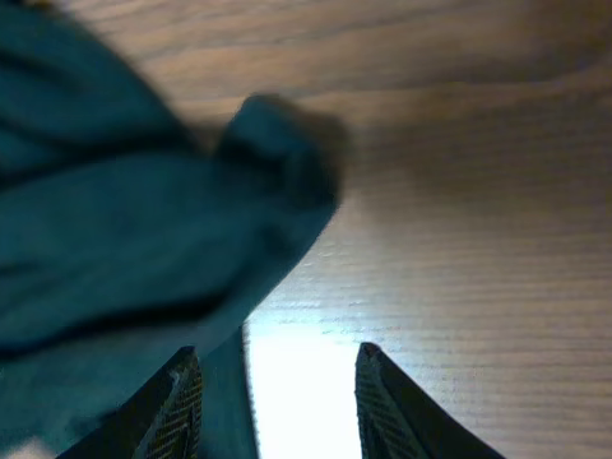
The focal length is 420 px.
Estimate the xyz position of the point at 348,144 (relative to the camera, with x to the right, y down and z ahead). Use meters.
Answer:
(0.019, -0.038, 0.188)

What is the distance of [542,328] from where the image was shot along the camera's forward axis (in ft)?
0.57

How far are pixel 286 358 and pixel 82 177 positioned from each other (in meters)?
0.14

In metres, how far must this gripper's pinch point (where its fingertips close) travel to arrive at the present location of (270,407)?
0.11

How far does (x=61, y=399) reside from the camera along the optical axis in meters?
0.22

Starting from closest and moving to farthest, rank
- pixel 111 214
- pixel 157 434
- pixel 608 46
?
1. pixel 157 434
2. pixel 608 46
3. pixel 111 214

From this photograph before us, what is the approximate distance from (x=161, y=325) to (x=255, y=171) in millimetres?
93

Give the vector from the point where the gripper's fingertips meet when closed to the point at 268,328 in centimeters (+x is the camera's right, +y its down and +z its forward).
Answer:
(-1.1, 1.3, 10.2)

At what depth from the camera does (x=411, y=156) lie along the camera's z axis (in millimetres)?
183

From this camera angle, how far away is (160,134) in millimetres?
205

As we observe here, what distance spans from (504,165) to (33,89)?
23.9cm

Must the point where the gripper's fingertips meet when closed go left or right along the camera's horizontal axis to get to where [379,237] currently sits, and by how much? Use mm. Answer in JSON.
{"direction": "right", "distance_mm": 39}

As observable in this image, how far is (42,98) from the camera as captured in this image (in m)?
0.21

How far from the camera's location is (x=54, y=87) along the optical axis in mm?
213

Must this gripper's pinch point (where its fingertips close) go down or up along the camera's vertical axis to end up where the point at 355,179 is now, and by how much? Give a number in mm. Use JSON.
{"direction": "up", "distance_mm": 57}

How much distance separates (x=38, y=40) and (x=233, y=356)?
0.655ft

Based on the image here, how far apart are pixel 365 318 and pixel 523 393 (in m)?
0.07

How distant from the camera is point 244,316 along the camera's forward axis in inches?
7.81

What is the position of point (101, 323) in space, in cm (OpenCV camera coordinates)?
(-11.0, 5.1, 21.5)

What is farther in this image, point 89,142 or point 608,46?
point 89,142

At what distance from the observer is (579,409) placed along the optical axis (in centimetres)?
17.3

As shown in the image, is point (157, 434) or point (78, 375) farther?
point (78, 375)

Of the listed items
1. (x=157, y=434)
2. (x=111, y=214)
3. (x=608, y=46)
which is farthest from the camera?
(x=111, y=214)

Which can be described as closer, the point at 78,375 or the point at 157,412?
the point at 157,412

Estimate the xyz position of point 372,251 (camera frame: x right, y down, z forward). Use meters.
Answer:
(0.029, 0.010, 0.187)

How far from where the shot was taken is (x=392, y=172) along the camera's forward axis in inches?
7.28

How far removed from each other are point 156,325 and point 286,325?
2.73 inches
